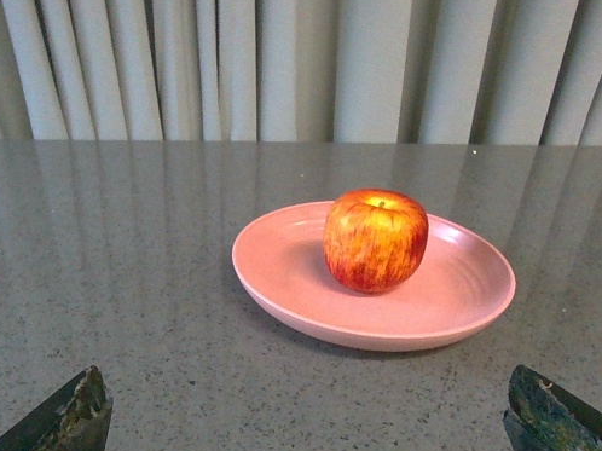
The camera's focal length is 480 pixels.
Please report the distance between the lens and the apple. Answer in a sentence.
The range from the camera to the apple is 30.1 centimetres.
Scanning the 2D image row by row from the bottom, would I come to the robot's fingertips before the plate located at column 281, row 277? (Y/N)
Y.
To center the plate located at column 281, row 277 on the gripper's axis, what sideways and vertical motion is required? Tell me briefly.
Move 1.1 centimetres to the right and 11.2 centimetres down.
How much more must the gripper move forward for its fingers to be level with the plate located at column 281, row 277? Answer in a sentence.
The approach depth from the fingertips to the plate is about 22.8 centimetres.
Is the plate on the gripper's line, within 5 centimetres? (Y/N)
N
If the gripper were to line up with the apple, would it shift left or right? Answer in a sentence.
In the photo, the apple is found to the right of the gripper.
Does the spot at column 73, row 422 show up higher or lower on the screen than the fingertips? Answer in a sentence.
The spot at column 73, row 422 is lower in the 2D image.
